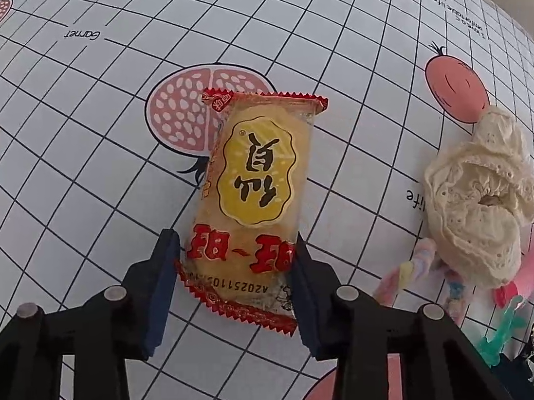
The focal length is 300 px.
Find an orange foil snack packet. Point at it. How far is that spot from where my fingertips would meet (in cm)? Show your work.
Where the fingertips would meet: pixel (227, 239), depth: about 13.1 cm
Orange foil snack packet: pixel (235, 264), depth: about 10.3 cm
Forward = object depth - fingertip depth = 10.3 - 13.1 = -2.8 cm
Right of the fingertips: about 0.3 cm
Down from the fingertips: about 0.2 cm
Distance = sqrt(forward^2 + right^2 + down^2) = sqrt((-2.8)^2 + 0.3^2 + 0.2^2) = 2.8 cm
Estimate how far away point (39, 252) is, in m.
0.131
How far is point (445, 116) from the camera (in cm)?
16.3
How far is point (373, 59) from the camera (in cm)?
17.6
